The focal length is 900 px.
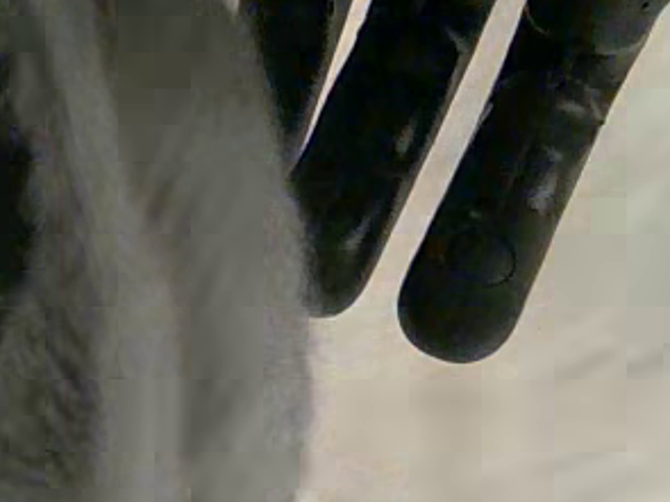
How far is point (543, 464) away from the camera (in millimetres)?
589

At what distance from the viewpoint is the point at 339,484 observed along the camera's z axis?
629 millimetres

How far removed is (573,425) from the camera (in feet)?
1.918

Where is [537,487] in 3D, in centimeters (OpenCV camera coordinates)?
(12.8, 15.2, 58.9)

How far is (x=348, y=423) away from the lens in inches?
24.82

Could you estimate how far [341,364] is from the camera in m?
0.635

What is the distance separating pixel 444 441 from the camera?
1.999 ft

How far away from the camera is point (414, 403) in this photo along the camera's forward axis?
2.024 ft

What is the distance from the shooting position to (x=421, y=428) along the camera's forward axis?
614mm

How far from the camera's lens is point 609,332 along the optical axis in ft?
1.910
